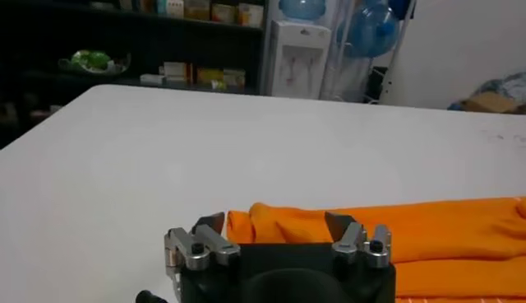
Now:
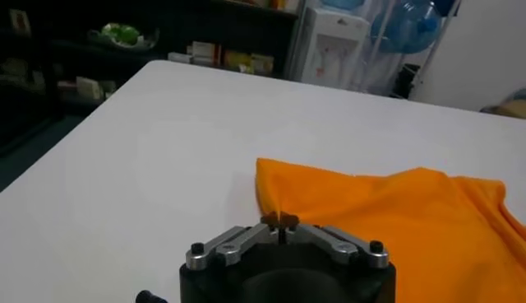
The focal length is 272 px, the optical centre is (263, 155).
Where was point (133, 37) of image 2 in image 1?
[104, 62]
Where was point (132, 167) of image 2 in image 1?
[42, 191]
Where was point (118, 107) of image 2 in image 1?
[47, 134]
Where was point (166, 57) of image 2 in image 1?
[138, 79]
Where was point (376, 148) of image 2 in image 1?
[304, 152]
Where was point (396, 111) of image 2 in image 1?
[336, 114]
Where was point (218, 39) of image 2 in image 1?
[189, 58]
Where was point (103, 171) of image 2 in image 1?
[9, 197]
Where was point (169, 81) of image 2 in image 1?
[108, 104]
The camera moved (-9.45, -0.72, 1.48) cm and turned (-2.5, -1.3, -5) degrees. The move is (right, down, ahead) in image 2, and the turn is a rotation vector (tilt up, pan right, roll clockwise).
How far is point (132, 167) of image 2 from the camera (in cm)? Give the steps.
Same point in image 1: (42, 191)
Lens distortion: small
Corrected for the turn = (42, 191) rotated by (2.5, 1.3, 5) degrees = (51, 160)
Disparity in x = 51 - 132 = -81 px
Pixels from centre = 51 - 263 = -212 px
Depth = (focal length × move right - pixels from centre × move ahead) / disparity = (272 × (-9.45) - (-212) × 1.48) / (-81) = (-2570.4 - (-313.76)) / (-81) = -2256.64 / (-81) = 27.9 cm
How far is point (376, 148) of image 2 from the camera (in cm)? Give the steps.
Same point in image 1: (304, 152)
Lens distortion: small
Corrected for the turn = (304, 152) rotated by (2.5, 1.3, 5) degrees = (311, 144)
Disparity in x = 311 - 376 = -65 px
Pixels from centre = 311 - 263 = 48 px
Depth = (focal length × move right - pixels from centre × move ahead) / disparity = (272 × (-9.45) - 48 × 1.48) / (-65) = (-2570.4 - 71.04) / (-65) = -2641.44 / (-65) = 40.6 cm
